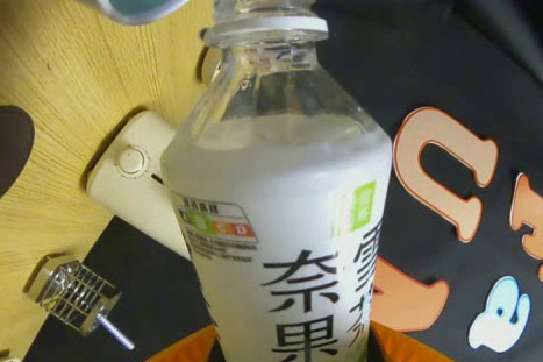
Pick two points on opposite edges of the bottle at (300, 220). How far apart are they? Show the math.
Real size ≈ 4.7 cm
Edge pixels: (174, 211), (378, 227)
Size in pixels = √((378 − 174)² + (227 − 211)²) = 205 px
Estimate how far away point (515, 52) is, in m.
0.992
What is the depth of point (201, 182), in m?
0.075
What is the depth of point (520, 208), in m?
0.904
